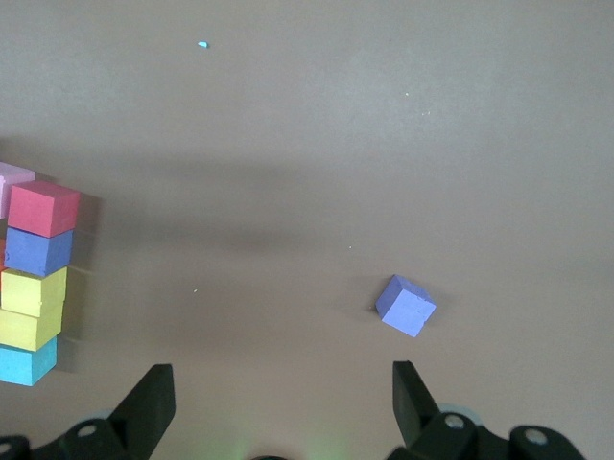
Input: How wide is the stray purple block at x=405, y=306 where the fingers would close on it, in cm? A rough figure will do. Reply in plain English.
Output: To fit around the stray purple block at x=405, y=306, the fingers should spread 8 centimeters.
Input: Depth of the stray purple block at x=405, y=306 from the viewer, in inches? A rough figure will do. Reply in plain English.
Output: The camera sees the stray purple block at x=405, y=306 at a depth of 21 inches.
